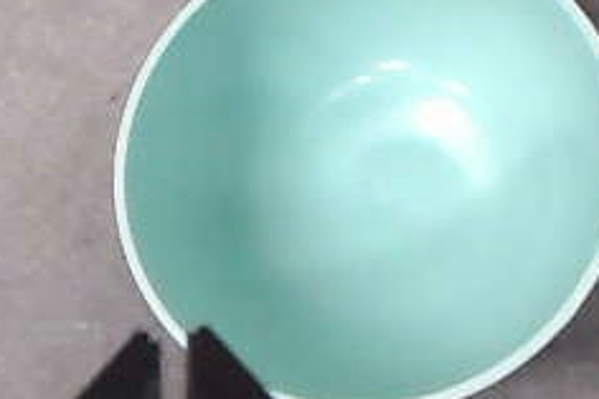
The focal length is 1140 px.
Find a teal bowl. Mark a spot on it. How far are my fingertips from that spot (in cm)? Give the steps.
Where the fingertips would meet: pixel (176, 368), depth ≈ 12.3 cm
Teal bowl: pixel (376, 158), depth ≈ 31.7 cm
Ahead = object depth - fingertip depth = 31.7 - 12.3 = 19.4 cm
Right of the fingertips ≈ 5.7 cm
Down from the fingertips ≈ -1.2 cm
Distance = sqrt(ahead^2 + right^2 + down^2) = sqrt(19.4^2 + 5.7^2 + (-1.2)^2) = 20.3 cm
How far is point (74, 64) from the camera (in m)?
0.365
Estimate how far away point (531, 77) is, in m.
0.293
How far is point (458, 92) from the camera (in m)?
0.311
